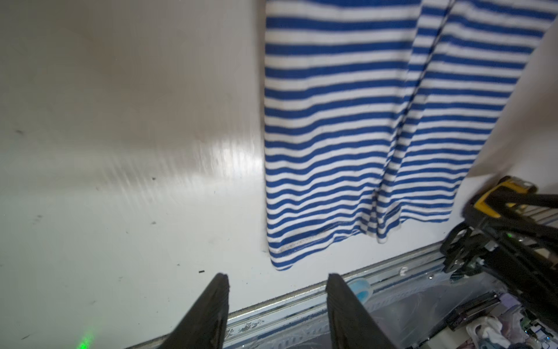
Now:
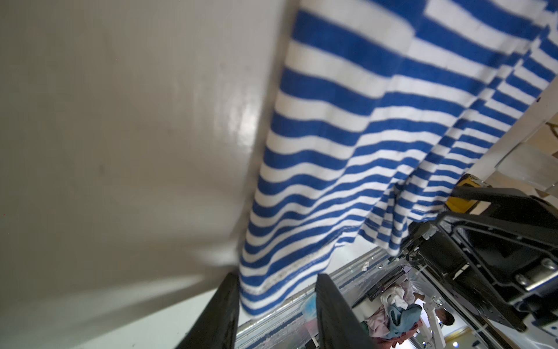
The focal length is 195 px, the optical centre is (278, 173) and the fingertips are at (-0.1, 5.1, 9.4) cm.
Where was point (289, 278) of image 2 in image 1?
[297, 249]
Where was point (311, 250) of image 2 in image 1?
[311, 234]
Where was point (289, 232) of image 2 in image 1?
[293, 221]
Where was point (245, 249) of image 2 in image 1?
[265, 229]
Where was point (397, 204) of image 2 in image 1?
[377, 205]
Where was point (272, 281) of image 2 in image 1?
[285, 248]
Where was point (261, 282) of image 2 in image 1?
[278, 247]
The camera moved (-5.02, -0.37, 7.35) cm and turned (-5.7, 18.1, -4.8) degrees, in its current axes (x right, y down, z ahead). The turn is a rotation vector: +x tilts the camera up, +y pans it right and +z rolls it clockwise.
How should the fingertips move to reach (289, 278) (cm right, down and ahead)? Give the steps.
In image 1: (297, 249)
Lens distortion: small
Without the rotation = (297, 249) rotated by (5.7, -18.1, 4.8) degrees = (229, 228)
Shift in x = 229 - 289 = -60 px
Pixels from centre = 229 - 278 = -49 px
Depth = (focal length * move right - pixels from centre * move ahead) / shift = (195 * (-5.02) - (-49) * 7.35) / (-60) = (-978.9 - (-360.15)) / (-60) = -618.75 / (-60) = 10.3 cm
Right of the camera ≈ 0.6 cm
Down from the camera ≈ 5.2 cm
From the fingertips = (right, down, depth) - fingertips = (0.6, 5.2, 10.3) - (-0.1, 5.1, 9.4) = (0.7, 0.1, 0.9) cm
Would closing now pinch that exact spot? maybe
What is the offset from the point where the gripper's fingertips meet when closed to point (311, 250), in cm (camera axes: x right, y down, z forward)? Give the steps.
In image 1: (311, 234)
Lens distortion: small
Without the rotation = (311, 234) rotated by (5.7, -18.1, 4.8) degrees = (245, 213)
Shift in x = 245 - 311 = -66 px
Pixels from centre = 245 - 278 = -33 px
Depth = (focal length * move right - pixels from centre * move ahead) / shift = (195 * (-5.02) - (-33) * 7.35) / (-66) = (-978.9 - (-242.55)) / (-66) = -736.35 / (-66) = 11.2 cm
Right of the camera ≈ 1.9 cm
Down from the camera ≈ 4.1 cm
From the fingertips = (right, down, depth) - fingertips = (1.9, 4.1, 11.2) - (-0.1, 5.1, 9.4) = (2.0, -1.0, 1.8) cm
Would closing now pinch that exact spot? no
